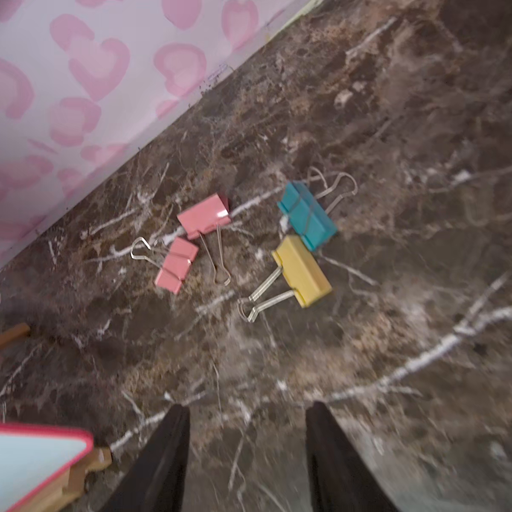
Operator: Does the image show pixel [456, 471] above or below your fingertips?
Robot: Below
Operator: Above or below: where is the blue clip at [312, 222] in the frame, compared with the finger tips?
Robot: Above
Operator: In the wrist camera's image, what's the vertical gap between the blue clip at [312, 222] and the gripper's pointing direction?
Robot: Up by 0.9 cm
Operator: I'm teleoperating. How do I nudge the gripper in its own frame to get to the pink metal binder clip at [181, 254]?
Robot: Left by 6.3 cm, down by 4.0 cm and forward by 19.7 cm
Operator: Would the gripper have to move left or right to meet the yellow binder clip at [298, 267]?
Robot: Right
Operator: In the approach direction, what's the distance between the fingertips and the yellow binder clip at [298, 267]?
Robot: 14.1 cm
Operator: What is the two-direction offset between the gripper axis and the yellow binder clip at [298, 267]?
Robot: Right by 4.3 cm and down by 2.2 cm
